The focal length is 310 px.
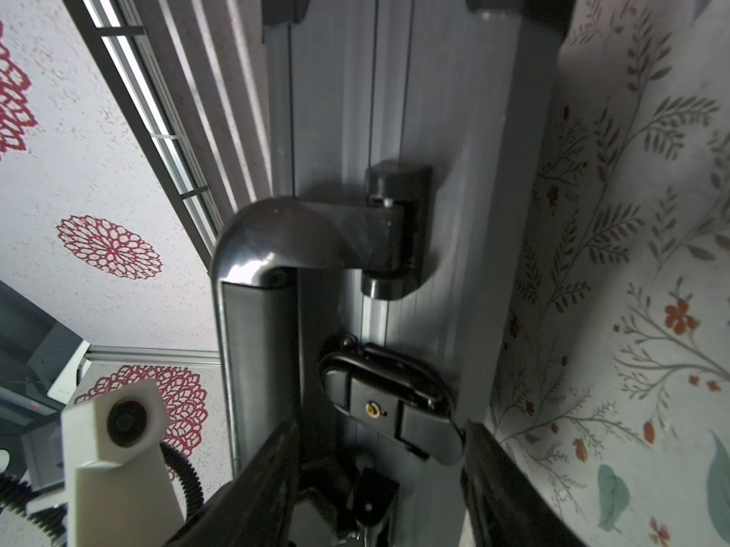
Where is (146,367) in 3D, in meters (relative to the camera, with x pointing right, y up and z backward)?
(-0.650, -0.260, -0.955)

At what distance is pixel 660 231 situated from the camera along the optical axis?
129 millimetres

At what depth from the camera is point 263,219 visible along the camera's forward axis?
0.312ft

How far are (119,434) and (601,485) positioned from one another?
24.1cm

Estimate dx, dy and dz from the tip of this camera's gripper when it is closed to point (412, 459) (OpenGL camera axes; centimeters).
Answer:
(1.3, -1.7, -2.1)

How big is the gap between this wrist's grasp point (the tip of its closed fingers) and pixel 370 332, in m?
0.03

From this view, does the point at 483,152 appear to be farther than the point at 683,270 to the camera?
No

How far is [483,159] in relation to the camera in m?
0.09

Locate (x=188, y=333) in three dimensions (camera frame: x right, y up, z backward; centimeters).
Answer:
(-48.0, -15.2, -86.5)

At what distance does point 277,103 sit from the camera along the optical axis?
4.29 inches

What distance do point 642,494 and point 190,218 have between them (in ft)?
1.48

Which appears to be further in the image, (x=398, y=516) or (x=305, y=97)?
(x=398, y=516)

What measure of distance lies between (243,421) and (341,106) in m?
0.11

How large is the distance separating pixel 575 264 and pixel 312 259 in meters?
0.17

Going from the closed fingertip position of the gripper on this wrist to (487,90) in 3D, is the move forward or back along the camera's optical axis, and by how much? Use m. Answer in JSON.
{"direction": "back", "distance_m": 0.017}

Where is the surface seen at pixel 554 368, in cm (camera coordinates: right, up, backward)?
(12.9, -6.0, -20.2)

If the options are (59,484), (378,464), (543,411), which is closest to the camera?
(378,464)

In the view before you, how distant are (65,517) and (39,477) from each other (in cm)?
2.3

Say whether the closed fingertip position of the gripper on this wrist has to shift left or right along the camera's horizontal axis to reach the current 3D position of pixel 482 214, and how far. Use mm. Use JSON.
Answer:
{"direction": "right", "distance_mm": 30}

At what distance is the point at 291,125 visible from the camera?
0.11 meters

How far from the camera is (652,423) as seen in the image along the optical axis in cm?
13.1

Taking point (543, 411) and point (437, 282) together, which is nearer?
point (437, 282)

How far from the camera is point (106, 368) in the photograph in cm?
95.5

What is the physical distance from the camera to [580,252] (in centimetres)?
17.9

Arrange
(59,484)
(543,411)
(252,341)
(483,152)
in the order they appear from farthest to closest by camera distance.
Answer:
1. (543,411)
2. (59,484)
3. (252,341)
4. (483,152)

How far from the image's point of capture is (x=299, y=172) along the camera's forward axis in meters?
0.11
